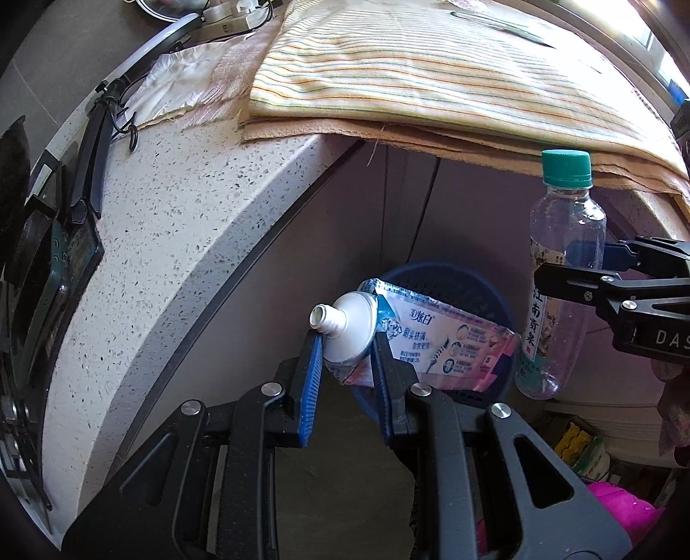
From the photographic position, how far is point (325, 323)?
109 millimetres

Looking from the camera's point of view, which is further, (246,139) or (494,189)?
(494,189)

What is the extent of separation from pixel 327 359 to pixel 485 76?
21.9 cm

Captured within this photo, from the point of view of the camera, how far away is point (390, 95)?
0.14 m

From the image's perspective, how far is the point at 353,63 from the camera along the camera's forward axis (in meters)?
0.15

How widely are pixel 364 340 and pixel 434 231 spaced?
404 mm

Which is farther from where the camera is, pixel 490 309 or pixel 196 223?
pixel 490 309

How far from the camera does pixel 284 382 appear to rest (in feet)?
0.27

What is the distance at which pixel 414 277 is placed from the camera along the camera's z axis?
1.289 ft

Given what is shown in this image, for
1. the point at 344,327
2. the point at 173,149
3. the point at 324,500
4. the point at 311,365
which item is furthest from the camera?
the point at 324,500

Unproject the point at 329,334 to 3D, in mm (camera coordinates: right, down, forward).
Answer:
(-7, 27, 114)

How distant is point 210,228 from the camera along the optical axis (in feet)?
0.40

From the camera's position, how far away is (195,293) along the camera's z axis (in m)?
0.13

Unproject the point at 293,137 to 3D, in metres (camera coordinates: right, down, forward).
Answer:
(-0.030, -0.079, 0.137)

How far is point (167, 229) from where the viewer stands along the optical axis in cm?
12.6

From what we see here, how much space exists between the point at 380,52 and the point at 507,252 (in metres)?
0.35

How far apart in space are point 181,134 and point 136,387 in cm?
18.2
